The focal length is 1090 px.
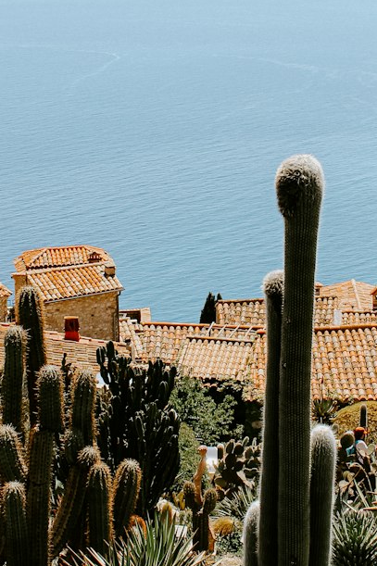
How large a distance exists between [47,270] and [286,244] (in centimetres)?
2637

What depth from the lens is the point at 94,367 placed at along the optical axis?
2149 cm

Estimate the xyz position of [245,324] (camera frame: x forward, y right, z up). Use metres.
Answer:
(32.96, 1.70, -1.25)

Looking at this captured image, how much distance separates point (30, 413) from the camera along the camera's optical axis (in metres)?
9.68

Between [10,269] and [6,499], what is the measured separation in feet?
212

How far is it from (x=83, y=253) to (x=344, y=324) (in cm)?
1376

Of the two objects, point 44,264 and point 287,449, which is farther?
point 44,264

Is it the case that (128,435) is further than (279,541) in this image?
Yes

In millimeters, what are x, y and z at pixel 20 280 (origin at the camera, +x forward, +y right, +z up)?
(33877, -5232, 83)

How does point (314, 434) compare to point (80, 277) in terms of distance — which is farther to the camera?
point (80, 277)

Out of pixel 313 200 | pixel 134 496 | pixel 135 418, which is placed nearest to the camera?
pixel 313 200

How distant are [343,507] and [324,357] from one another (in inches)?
525

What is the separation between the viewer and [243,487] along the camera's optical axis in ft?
43.6

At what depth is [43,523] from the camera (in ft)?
26.5

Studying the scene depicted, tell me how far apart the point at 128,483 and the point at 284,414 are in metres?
1.75

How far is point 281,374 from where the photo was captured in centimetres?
760

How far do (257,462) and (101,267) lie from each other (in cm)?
1852

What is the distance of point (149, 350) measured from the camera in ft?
88.4

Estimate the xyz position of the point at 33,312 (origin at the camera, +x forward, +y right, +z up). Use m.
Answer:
(9.49, -1.35, -0.26)

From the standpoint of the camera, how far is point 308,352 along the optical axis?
7450 millimetres

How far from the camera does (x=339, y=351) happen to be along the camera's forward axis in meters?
23.8

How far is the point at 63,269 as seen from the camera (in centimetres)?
3291

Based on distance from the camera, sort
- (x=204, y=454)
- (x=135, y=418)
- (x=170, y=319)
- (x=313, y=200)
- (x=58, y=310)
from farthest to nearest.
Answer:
(x=170, y=319) → (x=58, y=310) → (x=204, y=454) → (x=135, y=418) → (x=313, y=200)
